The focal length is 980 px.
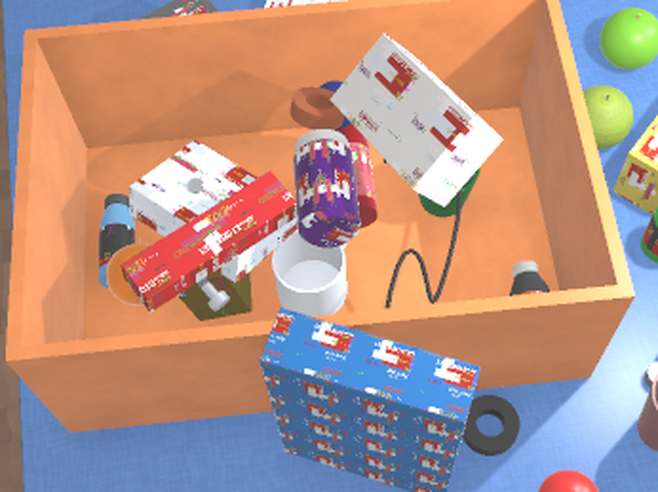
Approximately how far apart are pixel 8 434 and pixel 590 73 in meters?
1.428

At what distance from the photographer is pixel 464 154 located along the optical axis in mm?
991

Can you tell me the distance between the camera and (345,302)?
1183 mm

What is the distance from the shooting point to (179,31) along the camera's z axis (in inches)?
44.25

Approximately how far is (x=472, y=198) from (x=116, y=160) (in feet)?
1.518

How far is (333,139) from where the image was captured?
108.9 centimetres

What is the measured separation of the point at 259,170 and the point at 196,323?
22.6cm

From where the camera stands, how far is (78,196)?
1231 millimetres

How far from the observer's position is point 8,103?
1.348m

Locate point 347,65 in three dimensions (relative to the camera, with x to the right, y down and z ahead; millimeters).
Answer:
(22, -219, 1203)

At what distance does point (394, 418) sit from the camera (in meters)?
0.875

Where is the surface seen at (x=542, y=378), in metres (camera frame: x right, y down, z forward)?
(0.245, 0.152, 1.116)

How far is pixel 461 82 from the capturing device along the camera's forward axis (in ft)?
4.109

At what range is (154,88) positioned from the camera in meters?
1.209

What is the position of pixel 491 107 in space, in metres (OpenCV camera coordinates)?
(0.216, -0.184, 1.305)

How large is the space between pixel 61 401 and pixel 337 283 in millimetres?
325
